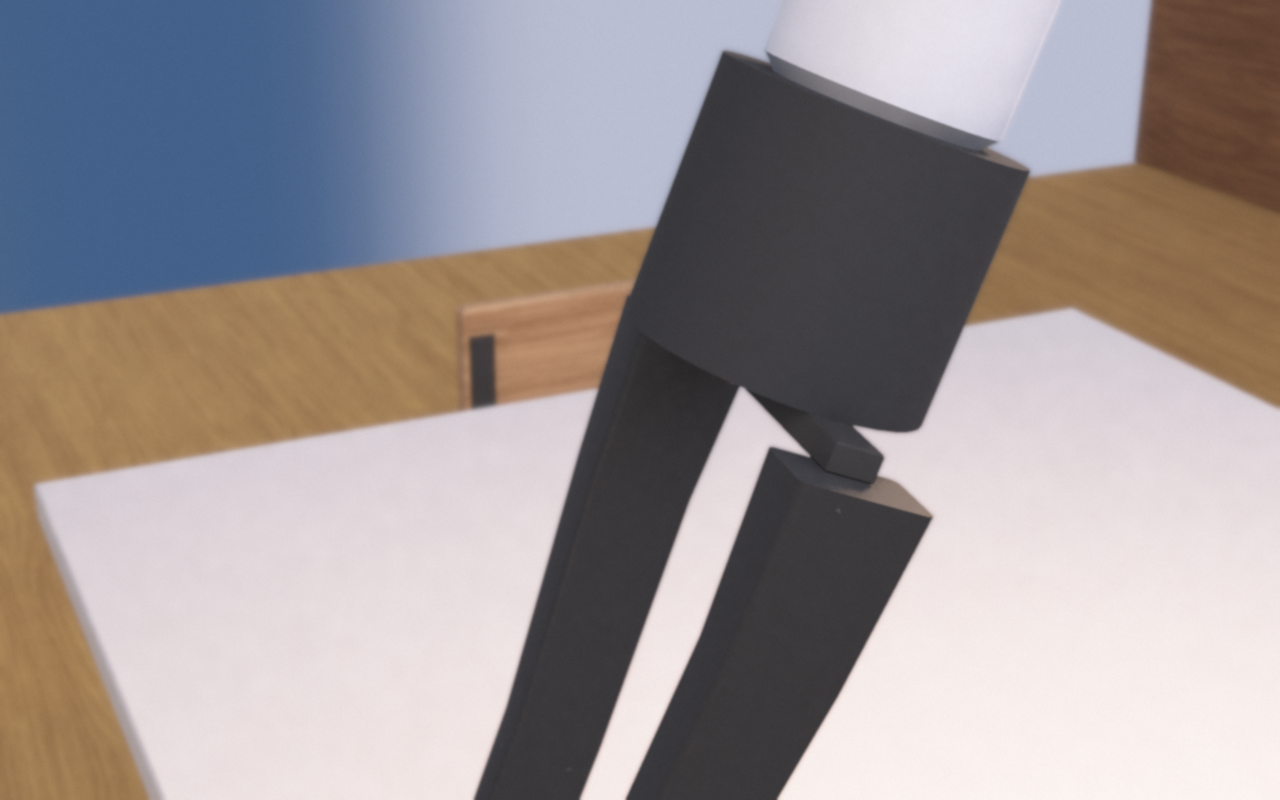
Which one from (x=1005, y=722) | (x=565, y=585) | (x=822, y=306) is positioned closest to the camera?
(x=822, y=306)

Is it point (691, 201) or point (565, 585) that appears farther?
point (565, 585)

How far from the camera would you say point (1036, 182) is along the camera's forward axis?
5515mm

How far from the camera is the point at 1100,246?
16.206 ft

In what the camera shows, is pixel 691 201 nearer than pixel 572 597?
Yes

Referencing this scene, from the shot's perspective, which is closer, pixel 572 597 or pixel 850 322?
pixel 850 322

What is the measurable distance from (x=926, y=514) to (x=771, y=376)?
0.037 metres

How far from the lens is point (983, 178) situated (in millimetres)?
331

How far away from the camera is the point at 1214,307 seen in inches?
176.96

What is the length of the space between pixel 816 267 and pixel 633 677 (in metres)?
0.841

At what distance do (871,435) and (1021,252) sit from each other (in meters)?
3.513

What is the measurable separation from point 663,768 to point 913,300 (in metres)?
0.095

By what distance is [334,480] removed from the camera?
1410 mm

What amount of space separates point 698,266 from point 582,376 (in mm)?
1662

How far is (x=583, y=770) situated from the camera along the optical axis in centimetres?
42.0

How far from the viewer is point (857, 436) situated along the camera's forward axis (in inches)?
13.07

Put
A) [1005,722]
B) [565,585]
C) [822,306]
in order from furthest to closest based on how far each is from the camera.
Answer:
[1005,722] → [565,585] → [822,306]

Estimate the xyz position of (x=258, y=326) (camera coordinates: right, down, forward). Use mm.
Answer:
(-884, -170, 4338)

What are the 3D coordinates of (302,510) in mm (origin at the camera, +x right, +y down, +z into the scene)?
(-246, 80, 1362)

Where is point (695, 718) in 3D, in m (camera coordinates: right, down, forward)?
(0.010, 0.056, 0.330)

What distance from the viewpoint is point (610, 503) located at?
0.407m

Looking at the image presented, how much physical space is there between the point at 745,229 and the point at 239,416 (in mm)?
3608

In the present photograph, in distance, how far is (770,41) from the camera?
0.346 meters
